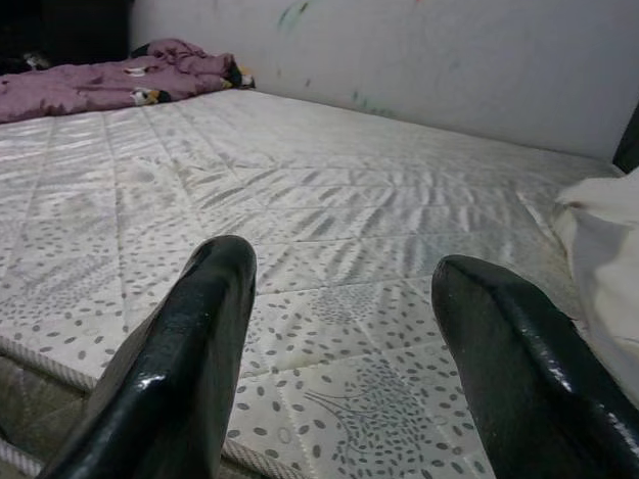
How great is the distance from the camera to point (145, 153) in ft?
2.49

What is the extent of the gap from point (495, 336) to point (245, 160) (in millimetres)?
763

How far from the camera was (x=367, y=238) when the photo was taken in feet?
1.86

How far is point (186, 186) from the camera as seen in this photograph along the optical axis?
64.3 centimetres

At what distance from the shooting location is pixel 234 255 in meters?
0.09

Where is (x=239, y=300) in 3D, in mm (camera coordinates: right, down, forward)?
(-17, 13, 87)

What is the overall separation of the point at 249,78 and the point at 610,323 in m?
1.49

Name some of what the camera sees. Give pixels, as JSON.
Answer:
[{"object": "pale wall", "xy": [420, 45]}]

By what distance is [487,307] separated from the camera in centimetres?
7.7

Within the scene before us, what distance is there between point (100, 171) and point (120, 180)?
0.05 m

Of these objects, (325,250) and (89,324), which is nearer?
(89,324)

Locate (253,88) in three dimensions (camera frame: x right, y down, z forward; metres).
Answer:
(-0.258, -0.584, 1.597)

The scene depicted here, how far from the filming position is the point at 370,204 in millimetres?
680

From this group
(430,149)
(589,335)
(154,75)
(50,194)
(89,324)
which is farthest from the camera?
(154,75)

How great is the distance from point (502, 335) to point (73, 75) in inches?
57.42

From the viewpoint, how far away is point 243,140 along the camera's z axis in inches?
36.50

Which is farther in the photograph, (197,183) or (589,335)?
(197,183)

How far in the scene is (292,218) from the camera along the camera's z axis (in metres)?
0.59
